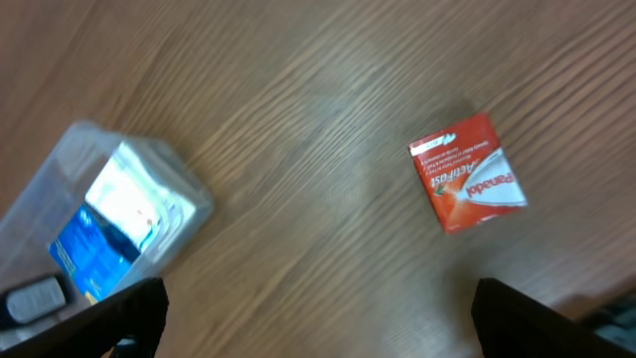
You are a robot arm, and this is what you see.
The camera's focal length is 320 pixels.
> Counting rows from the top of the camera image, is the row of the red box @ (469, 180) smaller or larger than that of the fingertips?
smaller
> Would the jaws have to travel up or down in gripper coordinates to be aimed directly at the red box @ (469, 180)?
down
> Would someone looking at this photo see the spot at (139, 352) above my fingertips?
no
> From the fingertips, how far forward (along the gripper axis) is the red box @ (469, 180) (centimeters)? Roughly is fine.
about 18 cm
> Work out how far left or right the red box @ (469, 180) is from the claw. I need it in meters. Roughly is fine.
right 0.13 m
